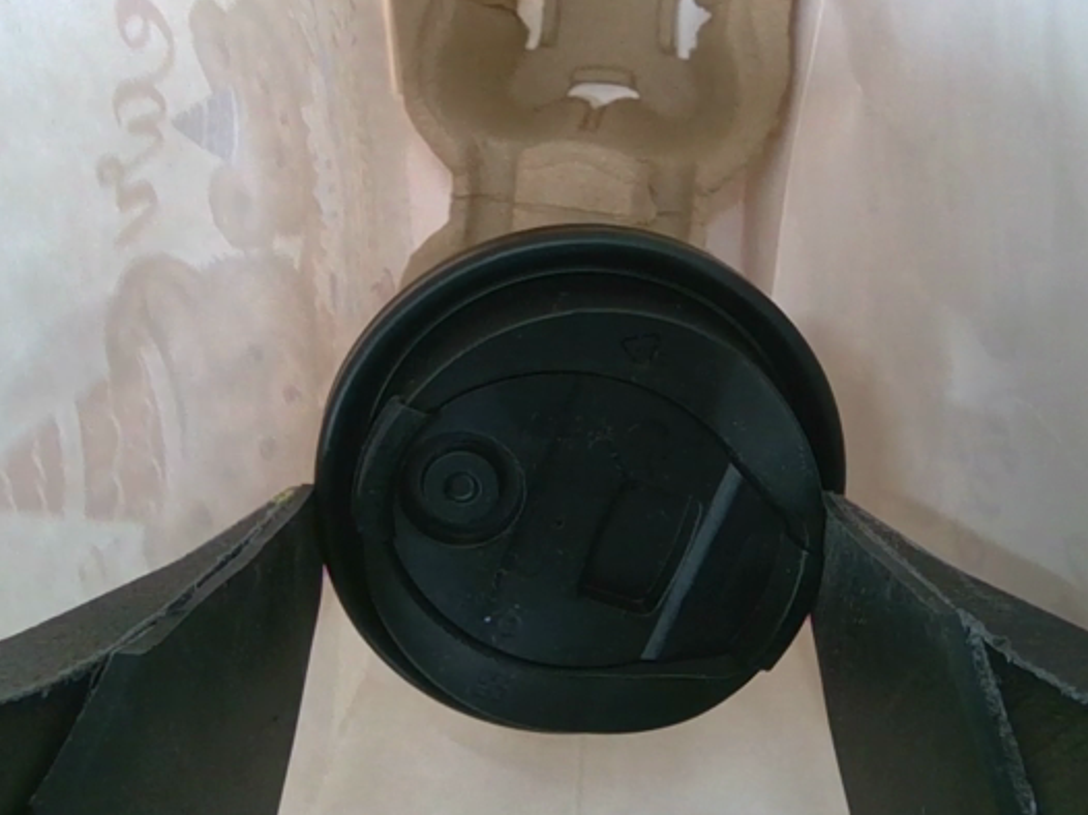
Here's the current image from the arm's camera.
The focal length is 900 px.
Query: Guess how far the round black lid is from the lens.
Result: Approximately 12.7 cm.
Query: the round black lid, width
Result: Maybe 8.1 cm.
